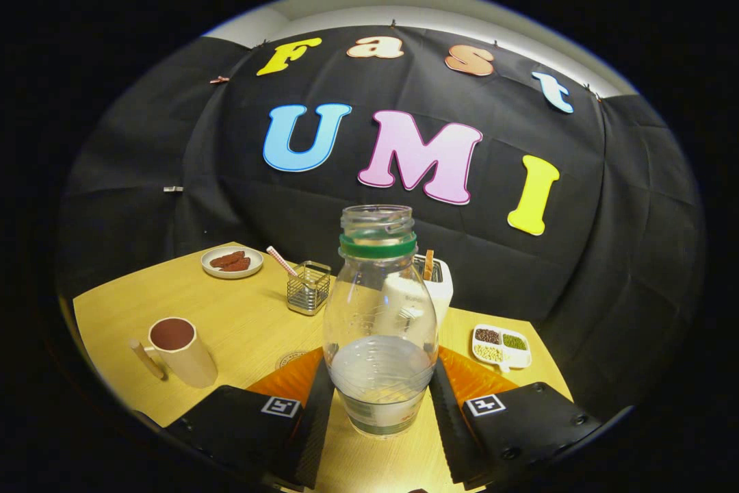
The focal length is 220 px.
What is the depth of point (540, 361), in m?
0.368
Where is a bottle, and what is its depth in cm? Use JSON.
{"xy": [381, 322], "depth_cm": 9.0}
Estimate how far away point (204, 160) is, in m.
0.694
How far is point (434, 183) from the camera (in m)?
0.622
